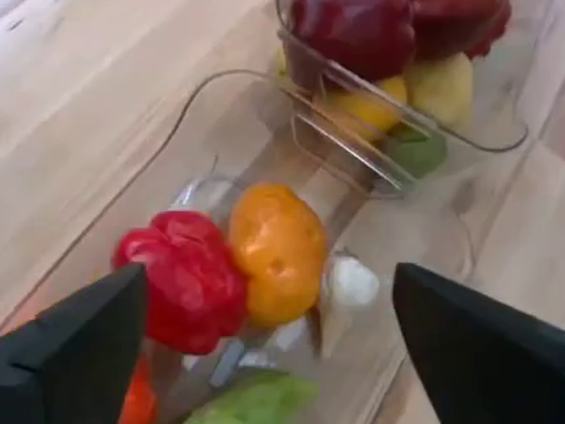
Question: To crop the red pepper @ (193, 281) out of this picture while leaving the white garlic @ (350, 285) in, which edge, left or right, should the crop come from?
Answer: left

Question: If you packed items into a bag while scanning the picture left to right, would the red pepper @ (193, 281) go in after the white garlic @ (350, 285)?
Answer: no

